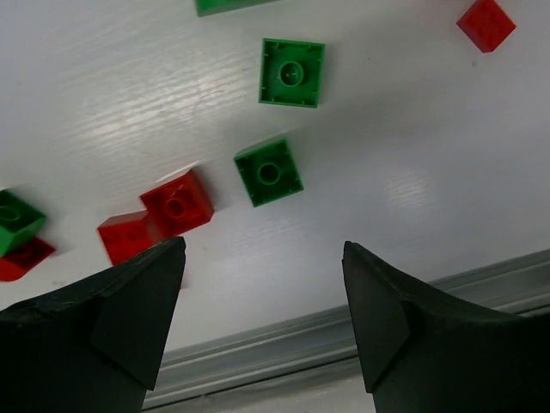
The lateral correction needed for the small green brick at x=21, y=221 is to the left.
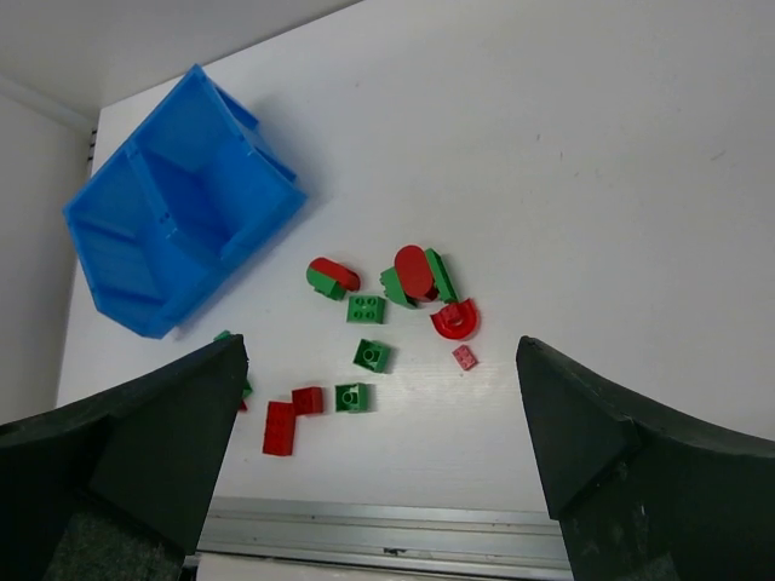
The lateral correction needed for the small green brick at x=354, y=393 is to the left.
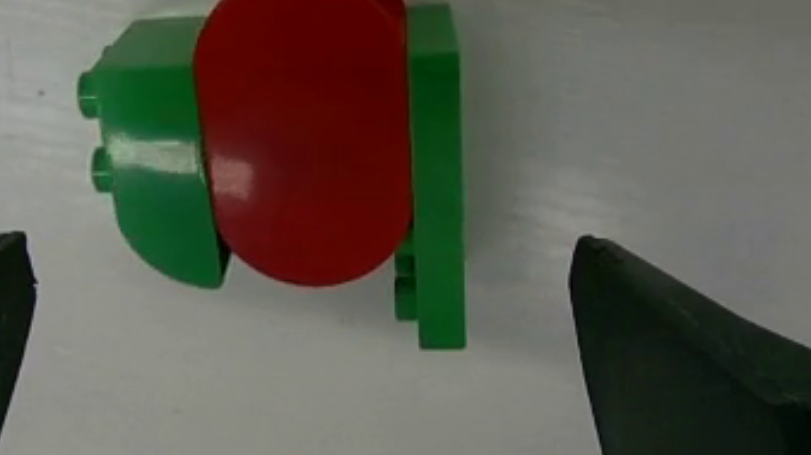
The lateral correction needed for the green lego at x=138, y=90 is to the left.
